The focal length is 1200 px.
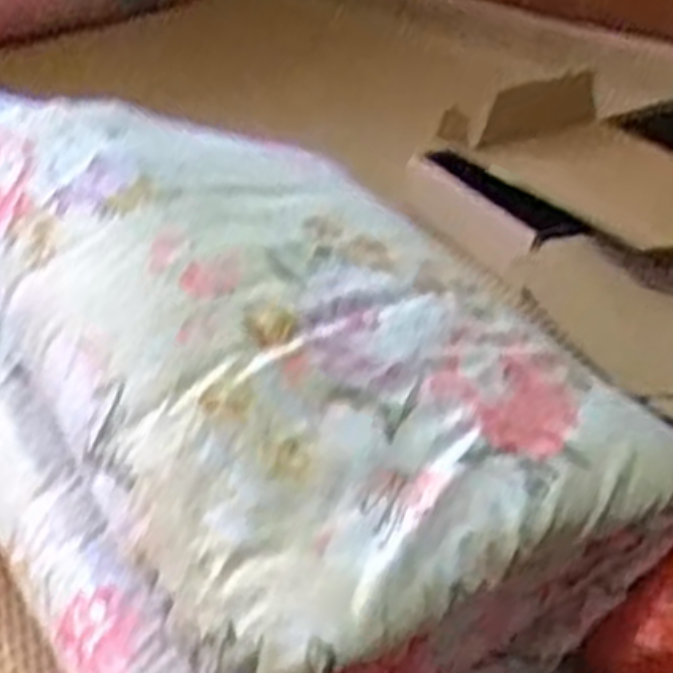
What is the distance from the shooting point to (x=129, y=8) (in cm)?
205.6

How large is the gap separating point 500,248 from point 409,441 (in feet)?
2.38

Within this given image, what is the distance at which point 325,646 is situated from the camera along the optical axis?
679mm

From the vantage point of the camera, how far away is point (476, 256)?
1530mm

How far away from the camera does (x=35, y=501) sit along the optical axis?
83.5 cm

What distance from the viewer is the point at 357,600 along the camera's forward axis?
705mm

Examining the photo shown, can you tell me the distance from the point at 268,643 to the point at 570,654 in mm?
316

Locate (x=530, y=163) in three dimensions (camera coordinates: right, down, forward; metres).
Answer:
(0.250, -0.224, 1.589)

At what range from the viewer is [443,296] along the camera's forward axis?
895 mm

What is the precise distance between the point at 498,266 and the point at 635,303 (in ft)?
0.57

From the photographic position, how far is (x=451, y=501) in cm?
75.5

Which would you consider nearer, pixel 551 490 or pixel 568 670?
pixel 551 490

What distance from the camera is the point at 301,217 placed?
2.953 feet

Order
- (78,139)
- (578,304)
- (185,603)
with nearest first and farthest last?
(185,603)
(78,139)
(578,304)

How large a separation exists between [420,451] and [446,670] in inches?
6.78

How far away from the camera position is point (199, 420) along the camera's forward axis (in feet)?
2.38

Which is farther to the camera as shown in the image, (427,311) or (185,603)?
(427,311)

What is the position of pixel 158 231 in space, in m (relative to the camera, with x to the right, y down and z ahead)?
(-0.123, -0.072, 0.822)

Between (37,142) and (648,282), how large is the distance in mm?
798

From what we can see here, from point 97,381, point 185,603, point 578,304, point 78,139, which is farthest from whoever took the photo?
point 578,304

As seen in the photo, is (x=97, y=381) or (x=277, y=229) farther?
(x=277, y=229)

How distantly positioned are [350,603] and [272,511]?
7.2 cm

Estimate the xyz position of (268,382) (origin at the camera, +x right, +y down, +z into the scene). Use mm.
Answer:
(-44, 30, 764)
